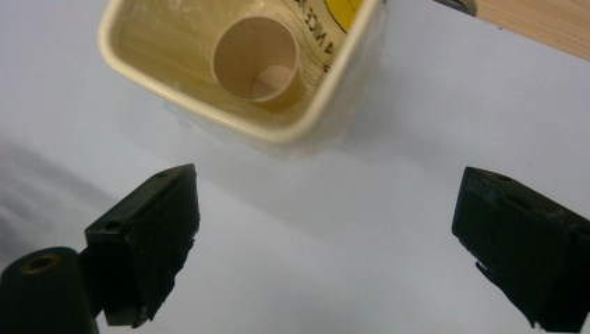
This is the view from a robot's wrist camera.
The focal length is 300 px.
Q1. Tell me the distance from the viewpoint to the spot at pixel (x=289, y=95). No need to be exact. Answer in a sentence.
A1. The distance from the camera to the spot at pixel (x=289, y=95) is 276 millimetres.

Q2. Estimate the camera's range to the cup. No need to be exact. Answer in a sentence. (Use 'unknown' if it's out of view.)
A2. The camera sees the cup at a depth of 300 millimetres.

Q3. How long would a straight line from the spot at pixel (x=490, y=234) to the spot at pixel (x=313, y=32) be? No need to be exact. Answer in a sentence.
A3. The 3D distance between the spot at pixel (x=490, y=234) and the spot at pixel (x=313, y=32) comes to 275 millimetres.

